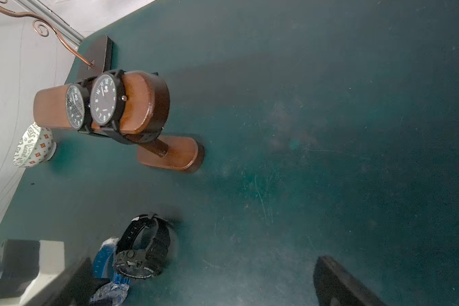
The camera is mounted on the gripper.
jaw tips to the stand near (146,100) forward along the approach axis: 103mm
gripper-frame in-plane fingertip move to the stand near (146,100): left 42mm, up 36mm
